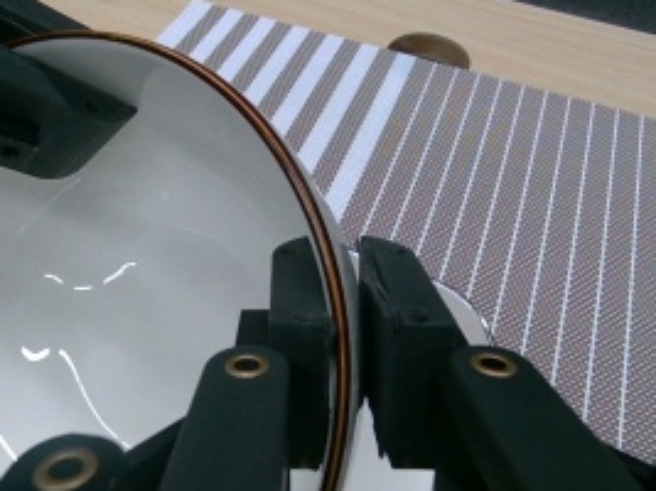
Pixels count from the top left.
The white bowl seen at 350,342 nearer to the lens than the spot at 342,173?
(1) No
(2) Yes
2
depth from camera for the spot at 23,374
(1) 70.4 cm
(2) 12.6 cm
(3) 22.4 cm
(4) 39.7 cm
2
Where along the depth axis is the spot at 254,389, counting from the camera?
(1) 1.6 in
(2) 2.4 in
2
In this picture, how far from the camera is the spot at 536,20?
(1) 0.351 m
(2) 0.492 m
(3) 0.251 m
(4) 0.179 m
1
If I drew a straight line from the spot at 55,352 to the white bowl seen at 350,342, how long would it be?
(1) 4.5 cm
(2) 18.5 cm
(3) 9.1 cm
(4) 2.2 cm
3
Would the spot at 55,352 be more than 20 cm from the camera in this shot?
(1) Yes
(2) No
2
